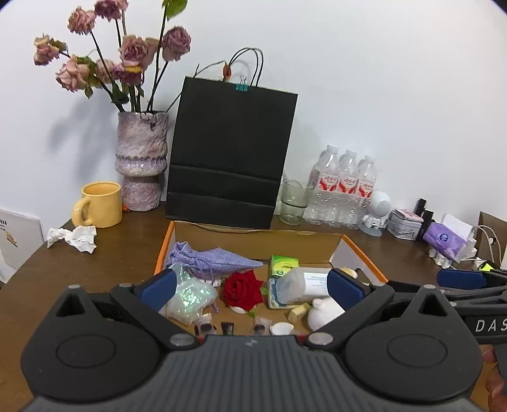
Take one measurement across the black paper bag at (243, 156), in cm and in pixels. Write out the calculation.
Physical span ~ 25.0 cm
Endpoints: (172, 145), (283, 163)
Span in the image = sqrt((283 - 172)**2 + (163 - 145)**2) = 112 px
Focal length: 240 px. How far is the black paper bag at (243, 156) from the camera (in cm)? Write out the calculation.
Depth = focal length * physical span / span in the image = 240 * 25.0 / 112 = 53.6 cm
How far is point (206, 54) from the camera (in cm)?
50.0
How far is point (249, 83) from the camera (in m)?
0.545
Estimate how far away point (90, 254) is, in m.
0.354
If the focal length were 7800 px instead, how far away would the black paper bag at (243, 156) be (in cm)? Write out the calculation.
Depth = focal length * physical span / span in the image = 7800 * 25.0 / 112 = 1741.1 cm
